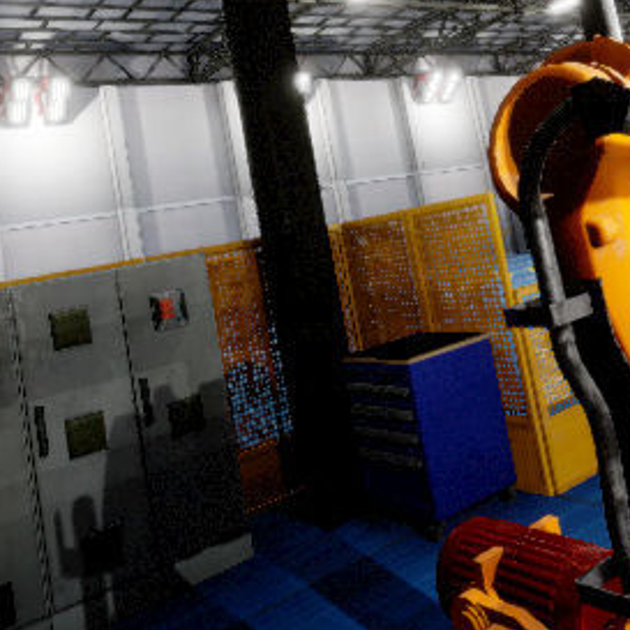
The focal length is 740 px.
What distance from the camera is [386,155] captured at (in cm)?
2813

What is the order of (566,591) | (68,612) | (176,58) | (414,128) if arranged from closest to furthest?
(566,591) → (68,612) → (176,58) → (414,128)

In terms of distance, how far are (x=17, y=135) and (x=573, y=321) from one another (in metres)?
22.0

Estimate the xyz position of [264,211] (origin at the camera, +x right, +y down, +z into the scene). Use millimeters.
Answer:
(-422, -914, 6217)

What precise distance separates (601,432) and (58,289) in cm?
416

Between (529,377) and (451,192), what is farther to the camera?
(451,192)

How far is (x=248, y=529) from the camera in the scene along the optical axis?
5773mm

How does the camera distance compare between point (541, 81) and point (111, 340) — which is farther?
point (111, 340)

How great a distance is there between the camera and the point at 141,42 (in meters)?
21.8

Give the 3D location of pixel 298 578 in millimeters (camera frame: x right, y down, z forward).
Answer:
(-87, 1631, 5309)

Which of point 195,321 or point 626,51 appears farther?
point 195,321

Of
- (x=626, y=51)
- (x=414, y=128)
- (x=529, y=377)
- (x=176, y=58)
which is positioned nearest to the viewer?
(x=626, y=51)

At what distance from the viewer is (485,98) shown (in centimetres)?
3124

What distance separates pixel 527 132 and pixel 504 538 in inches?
45.2

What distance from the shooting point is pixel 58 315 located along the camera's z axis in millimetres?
4976

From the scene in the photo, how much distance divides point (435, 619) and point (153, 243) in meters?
19.9

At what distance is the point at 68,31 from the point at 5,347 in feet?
57.8

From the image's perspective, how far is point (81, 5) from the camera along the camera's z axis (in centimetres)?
1798

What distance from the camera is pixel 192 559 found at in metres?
5.55

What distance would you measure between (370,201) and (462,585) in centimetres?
2604

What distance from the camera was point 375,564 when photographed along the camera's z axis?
5261mm

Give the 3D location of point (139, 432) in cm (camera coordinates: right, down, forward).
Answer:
(-117, 72, 533)

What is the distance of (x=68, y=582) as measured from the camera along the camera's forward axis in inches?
200
